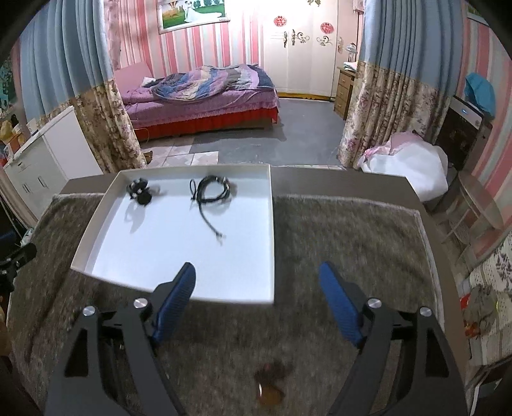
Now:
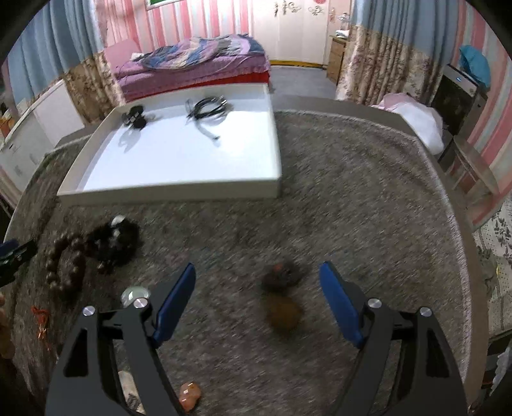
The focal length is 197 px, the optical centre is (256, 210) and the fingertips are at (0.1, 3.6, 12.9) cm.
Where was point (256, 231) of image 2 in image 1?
[252, 335]
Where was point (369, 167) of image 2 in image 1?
[364, 265]
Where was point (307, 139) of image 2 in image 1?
[307, 235]
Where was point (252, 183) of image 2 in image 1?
[250, 303]
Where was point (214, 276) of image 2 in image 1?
[218, 367]
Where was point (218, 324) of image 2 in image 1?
[220, 400]
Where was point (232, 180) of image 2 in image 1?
[232, 302]
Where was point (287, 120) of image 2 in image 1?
[290, 209]
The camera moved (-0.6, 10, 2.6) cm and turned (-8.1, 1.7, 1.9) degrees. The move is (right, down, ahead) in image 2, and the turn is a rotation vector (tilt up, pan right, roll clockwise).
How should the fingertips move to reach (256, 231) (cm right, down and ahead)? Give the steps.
Match in image 1: (252, 335)
Lens distortion: too large to triangulate
Estimated depth ≈ 19.4 cm
Right of the camera = (x - centre x) * depth / focal length = (256 - 256) * 19.4 / 197 = 0.0 cm
Down from the camera = (y - centre y) * depth / focal length = (231 - 210) * 19.4 / 197 = 2.1 cm
Offset = (right, down, depth) - fingertips = (0.0, 2.1, 19.4) - (0.1, 3.6, 12.9) = (-0.1, -1.5, 6.5) cm
Between the fingers? no
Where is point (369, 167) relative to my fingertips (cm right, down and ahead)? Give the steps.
Match in image 1: (364, 265)
Lens distortion: too large to triangulate
Estimated depth ≈ 24.4 cm
Right of the camera ≈ 16.2 cm
Down from the camera ≈ -6.1 cm
Offset = (right, down, depth) - fingertips = (16.2, -6.1, 24.4) - (0.1, 3.6, 12.9) = (16.1, -9.7, 11.5) cm
Between the fingers? no
